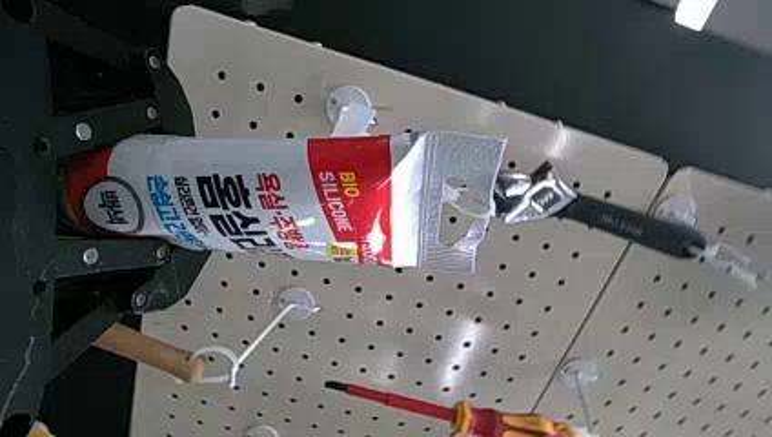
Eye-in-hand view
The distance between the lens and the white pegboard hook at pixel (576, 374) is 15.2 in.
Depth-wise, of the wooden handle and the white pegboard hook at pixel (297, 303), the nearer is the wooden handle.
